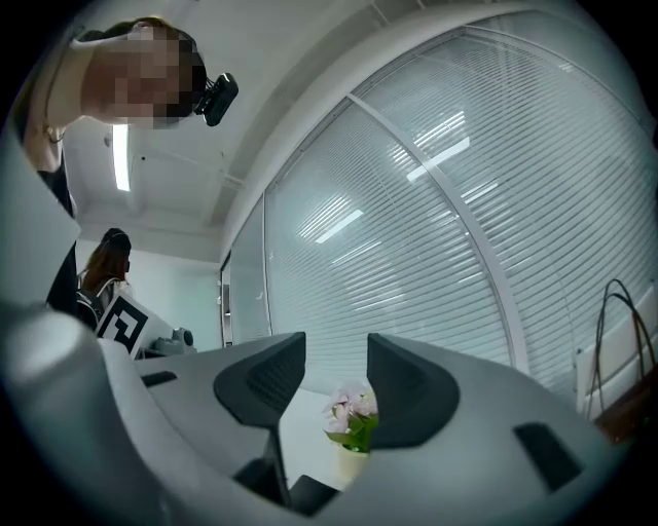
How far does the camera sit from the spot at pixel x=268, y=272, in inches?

41.0 in

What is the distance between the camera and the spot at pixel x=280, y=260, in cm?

95.8 cm

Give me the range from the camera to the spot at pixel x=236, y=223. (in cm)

181.2 cm

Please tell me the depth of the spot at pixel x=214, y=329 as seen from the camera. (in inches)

83.1 in

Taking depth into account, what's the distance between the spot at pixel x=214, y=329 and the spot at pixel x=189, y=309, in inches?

20.6 in

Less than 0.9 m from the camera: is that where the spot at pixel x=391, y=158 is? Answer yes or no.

yes

